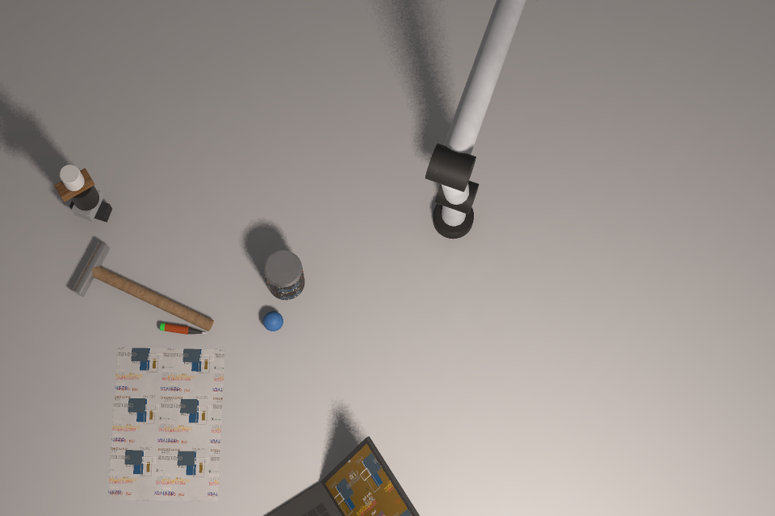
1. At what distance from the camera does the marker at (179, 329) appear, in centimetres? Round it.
298 centimeters
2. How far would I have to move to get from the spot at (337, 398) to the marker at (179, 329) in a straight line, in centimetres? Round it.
34 centimeters
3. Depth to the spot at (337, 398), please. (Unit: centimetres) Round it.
296 centimeters
